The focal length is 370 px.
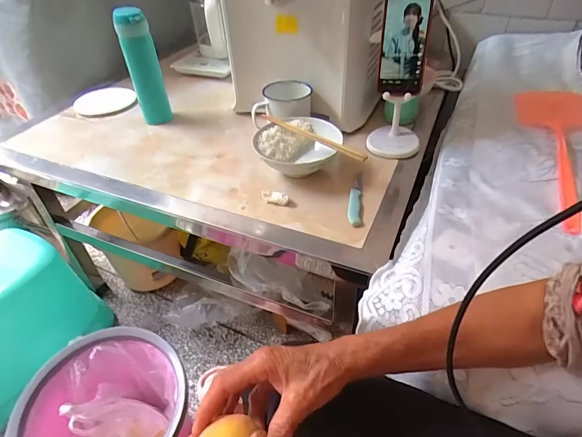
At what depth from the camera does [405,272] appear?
459 mm

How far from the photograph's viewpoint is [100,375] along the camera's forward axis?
0.67 m

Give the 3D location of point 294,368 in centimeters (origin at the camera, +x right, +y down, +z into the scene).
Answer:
(0.3, 13.3, 33.1)

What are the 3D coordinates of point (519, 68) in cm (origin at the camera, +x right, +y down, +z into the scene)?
(54.2, -35.6, 88.2)

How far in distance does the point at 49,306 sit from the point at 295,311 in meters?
0.57

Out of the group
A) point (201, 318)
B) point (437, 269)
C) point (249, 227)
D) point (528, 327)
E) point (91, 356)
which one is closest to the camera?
point (528, 327)

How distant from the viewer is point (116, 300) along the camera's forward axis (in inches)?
42.83

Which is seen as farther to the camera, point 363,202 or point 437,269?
point 363,202

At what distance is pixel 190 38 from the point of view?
1262mm

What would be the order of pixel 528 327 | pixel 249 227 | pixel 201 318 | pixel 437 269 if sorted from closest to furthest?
1. pixel 528 327
2. pixel 437 269
3. pixel 249 227
4. pixel 201 318

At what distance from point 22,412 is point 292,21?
0.78m

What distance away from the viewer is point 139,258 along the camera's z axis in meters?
0.84

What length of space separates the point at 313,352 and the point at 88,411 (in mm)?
433

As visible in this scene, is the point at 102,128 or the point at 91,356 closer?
the point at 91,356

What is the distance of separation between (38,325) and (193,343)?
0.35 metres

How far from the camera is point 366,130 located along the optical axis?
76.0cm

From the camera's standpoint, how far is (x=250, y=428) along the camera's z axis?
31.1 cm

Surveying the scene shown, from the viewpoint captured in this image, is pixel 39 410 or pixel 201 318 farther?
pixel 201 318

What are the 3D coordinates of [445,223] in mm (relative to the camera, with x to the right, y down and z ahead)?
(216, 6, 518)

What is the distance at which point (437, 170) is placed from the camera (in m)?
0.66

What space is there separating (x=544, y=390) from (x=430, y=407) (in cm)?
11.4

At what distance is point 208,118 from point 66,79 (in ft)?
1.41

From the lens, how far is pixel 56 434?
613mm
